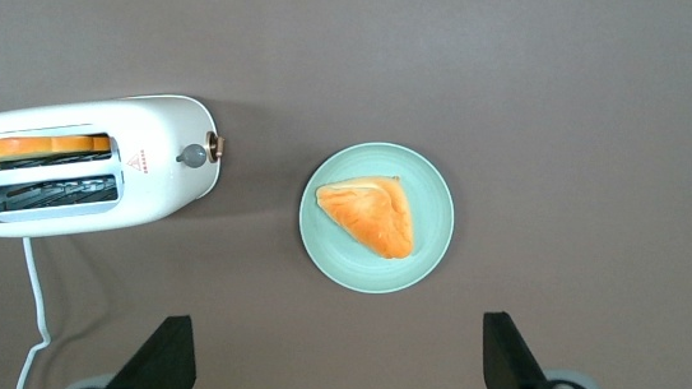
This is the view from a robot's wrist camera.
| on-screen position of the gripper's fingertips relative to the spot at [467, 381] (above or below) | above |
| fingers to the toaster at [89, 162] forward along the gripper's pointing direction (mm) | 332 |
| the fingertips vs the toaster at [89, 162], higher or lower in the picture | lower |
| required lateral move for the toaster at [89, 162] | left |
